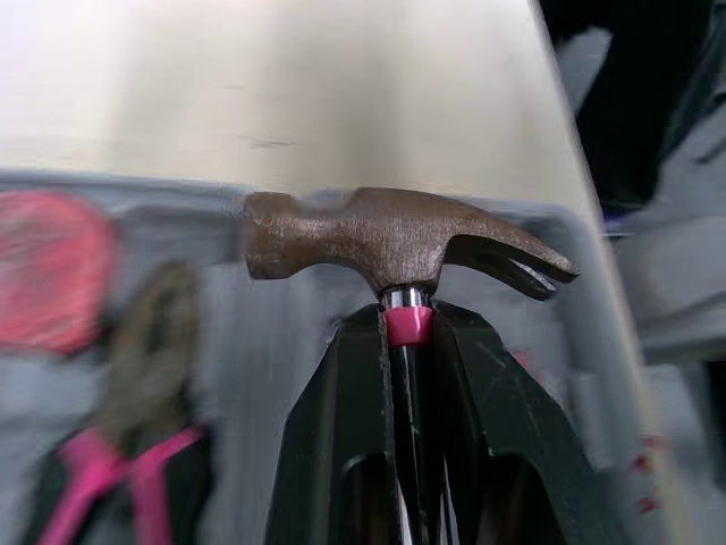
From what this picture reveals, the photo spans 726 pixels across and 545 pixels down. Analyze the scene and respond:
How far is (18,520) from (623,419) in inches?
7.35

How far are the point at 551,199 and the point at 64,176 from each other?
8.01 inches

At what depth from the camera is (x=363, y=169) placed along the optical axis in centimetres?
20.1

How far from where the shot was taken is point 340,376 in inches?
2.76

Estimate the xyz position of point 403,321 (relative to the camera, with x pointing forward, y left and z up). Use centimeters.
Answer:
(9.1, -0.7, -1.0)

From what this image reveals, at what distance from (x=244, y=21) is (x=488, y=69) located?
13.2 cm

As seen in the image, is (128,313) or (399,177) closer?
(128,313)

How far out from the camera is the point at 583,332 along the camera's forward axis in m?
0.165

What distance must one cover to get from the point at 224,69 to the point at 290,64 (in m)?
0.033

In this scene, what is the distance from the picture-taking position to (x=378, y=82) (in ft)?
0.740

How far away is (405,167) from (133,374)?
0.138 meters

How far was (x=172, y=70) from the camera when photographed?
21.1 cm

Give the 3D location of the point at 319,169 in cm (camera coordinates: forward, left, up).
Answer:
(19.8, 2.1, 4.6)

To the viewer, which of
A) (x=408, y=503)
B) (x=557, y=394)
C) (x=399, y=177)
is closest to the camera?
(x=408, y=503)

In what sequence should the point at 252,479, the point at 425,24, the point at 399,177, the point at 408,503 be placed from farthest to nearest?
the point at 425,24
the point at 399,177
the point at 252,479
the point at 408,503

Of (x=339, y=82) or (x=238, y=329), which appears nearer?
(x=238, y=329)

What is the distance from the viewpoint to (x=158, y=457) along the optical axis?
0.415 feet

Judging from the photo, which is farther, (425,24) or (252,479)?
(425,24)

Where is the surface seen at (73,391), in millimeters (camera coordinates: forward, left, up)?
(135, 90, -36)

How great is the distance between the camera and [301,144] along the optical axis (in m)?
0.202

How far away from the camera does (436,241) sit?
0.098 m

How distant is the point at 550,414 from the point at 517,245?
44mm

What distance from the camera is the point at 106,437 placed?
0.414 feet
